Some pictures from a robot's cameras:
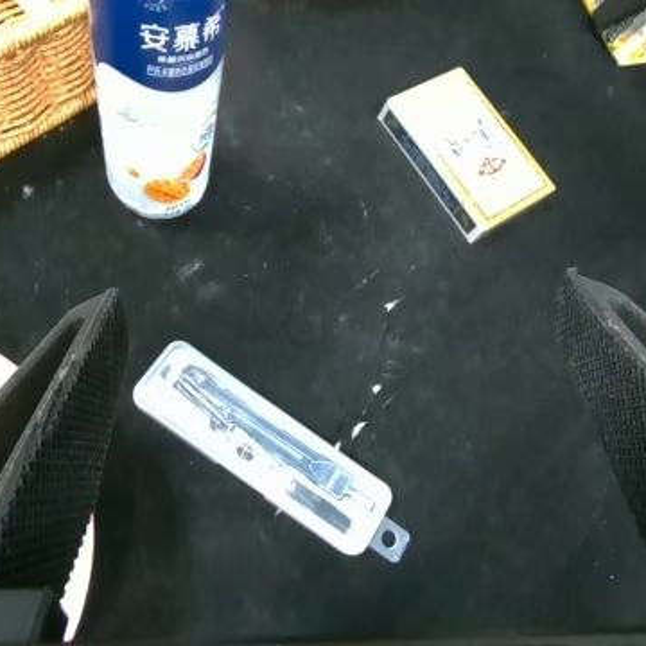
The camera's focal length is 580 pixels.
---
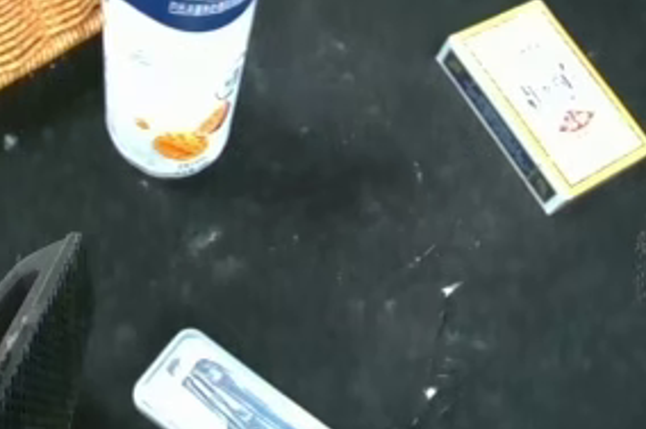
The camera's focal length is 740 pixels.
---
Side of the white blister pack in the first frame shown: left.
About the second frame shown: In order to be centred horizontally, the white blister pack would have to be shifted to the right.
